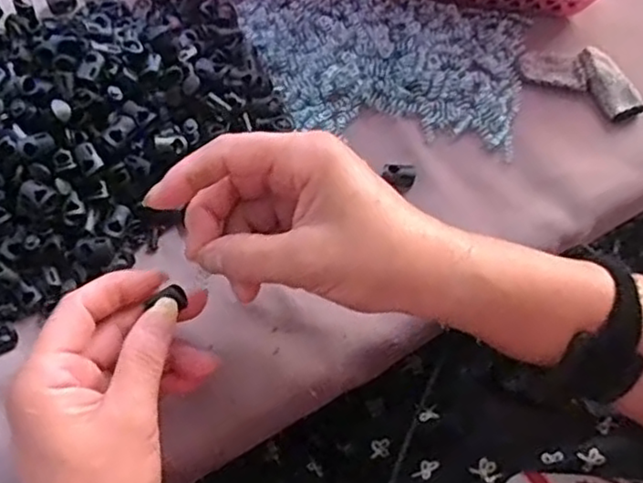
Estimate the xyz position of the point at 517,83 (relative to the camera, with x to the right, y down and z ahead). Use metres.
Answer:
(0.128, -0.106, 0.462)

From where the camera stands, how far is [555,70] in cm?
47.1

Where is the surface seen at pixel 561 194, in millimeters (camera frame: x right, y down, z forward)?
(147, -30, 434)

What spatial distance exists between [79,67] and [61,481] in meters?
0.229

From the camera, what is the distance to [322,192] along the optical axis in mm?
292

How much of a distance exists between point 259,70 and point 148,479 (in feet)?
0.835

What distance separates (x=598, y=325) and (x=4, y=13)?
407 mm

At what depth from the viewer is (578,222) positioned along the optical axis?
434mm

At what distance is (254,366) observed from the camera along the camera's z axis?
14.42 inches

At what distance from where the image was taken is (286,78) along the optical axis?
0.435 metres

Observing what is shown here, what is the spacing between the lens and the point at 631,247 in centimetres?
100.2

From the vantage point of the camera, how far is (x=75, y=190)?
0.367m

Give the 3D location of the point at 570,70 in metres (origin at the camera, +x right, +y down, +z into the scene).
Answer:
(0.166, -0.116, 0.472)

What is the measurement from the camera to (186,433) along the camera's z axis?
0.350m

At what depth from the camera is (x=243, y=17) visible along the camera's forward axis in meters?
0.450

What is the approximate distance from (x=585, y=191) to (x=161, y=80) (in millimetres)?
270
